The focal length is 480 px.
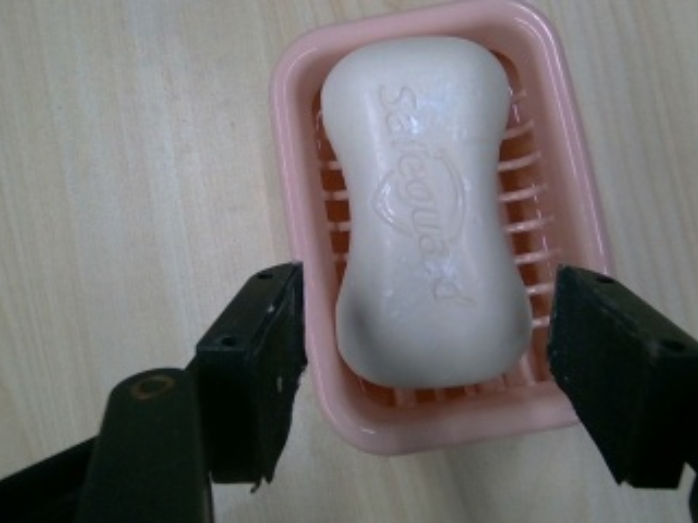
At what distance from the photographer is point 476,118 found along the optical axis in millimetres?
117

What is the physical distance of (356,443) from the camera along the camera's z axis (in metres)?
0.128

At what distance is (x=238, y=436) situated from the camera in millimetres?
71

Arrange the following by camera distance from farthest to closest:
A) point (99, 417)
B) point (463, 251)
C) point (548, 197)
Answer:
point (99, 417)
point (548, 197)
point (463, 251)

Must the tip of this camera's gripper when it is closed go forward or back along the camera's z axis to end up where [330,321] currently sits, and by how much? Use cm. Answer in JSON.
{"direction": "forward", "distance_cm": 2.1}

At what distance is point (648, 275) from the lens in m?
0.154

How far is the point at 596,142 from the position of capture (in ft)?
0.522

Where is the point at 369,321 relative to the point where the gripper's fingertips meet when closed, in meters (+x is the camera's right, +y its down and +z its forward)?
(-0.011, 0.009, 0.007)

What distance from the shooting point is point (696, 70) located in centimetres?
15.7

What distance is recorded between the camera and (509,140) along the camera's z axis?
147 millimetres

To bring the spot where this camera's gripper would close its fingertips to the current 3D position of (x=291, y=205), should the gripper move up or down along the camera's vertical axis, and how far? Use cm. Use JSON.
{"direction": "up", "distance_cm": 2.2}

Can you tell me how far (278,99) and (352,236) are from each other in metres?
0.049

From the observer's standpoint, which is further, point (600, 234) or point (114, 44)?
point (114, 44)

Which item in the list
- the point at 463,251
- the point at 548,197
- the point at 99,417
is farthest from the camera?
the point at 99,417

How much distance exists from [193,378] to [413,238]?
0.064m

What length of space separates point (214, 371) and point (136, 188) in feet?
0.419

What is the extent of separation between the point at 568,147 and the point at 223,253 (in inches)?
4.62

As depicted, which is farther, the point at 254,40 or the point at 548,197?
the point at 254,40

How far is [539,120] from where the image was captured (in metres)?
0.139

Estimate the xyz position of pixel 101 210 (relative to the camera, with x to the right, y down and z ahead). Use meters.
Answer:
(-0.088, -0.018, 0.176)

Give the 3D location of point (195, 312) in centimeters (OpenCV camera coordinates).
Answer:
(-5.3, 1.8, 17.0)

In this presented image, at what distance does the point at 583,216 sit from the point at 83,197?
169 mm

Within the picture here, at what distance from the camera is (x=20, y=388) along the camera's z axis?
6.86 inches

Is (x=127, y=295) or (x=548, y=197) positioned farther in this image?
(x=127, y=295)

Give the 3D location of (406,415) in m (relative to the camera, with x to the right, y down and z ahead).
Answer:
(0.016, 0.042, 0.129)

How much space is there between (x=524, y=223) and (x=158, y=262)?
12.5cm

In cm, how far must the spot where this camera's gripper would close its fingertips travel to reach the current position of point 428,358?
1.8
